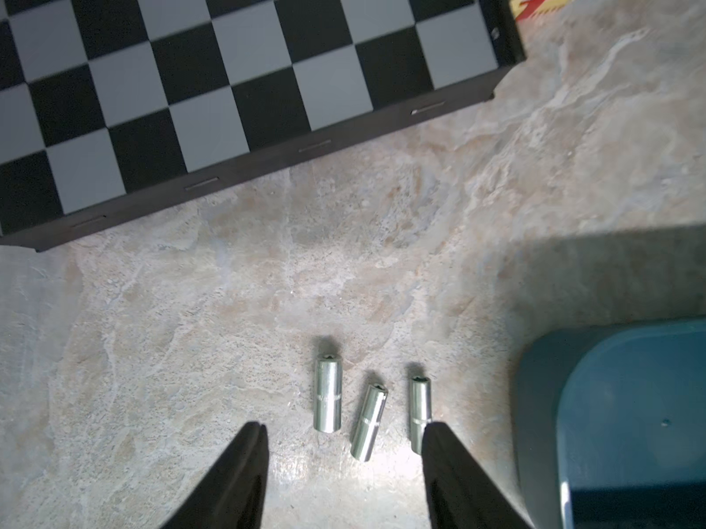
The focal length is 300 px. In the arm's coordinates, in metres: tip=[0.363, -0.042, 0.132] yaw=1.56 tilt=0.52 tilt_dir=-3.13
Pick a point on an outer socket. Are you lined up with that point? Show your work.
Outer socket: pixel (418, 392)
Where the gripper would land: (348, 351)
Offset right in the image: about 0.048 m
Offset up in the image: about -0.024 m
Image right, in the arm's axes = (cos(yaw), sin(yaw)) = (cos(1.56), sin(1.56)) = (0.011, 1.000)
Image up, in the arm's axes = (-sin(yaw), cos(yaw)) = (-1.000, 0.011)
Move = offset right * image right + offset up * image up = 0.048 * (0.011, 1.000) + (-0.024) * (-1.000, 0.011) = (0.025, 0.048) m
Goal = tip + move = (0.363, -0.042) + (0.025, 0.048) = (0.388, 0.006) m
Distance to move = sqrt(0.025^2 + 0.048^2) = 0.054 m
Lined up (within 0.02 m)? 0.054 >= 0.02, so no
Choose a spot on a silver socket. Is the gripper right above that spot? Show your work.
Silver socket: pixel (377, 393)
Where the gripper would land: (348, 351)
Offset right in the image: about 0.020 m
Offset up in the image: about -0.026 m
Image right, in the arm's axes = (cos(yaw), sin(yaw)) = (cos(1.56), sin(1.56)) = (0.011, 1.000)
Image up, in the arm's axes = (-sin(yaw), cos(yaw)) = (-1.000, 0.011)
Move = offset right * image right + offset up * image up = 0.020 * (0.011, 1.000) + (-0.026) * (-1.000, 0.011) = (0.026, 0.020) m
Goal = tip + move = (0.363, -0.042) + (0.026, 0.020) = (0.389, -0.022) m
Distance to move = sqrt(0.026^2 + 0.020^2) = 0.033 m
Lined up (within 0.02 m)? 0.033 >= 0.02, so no
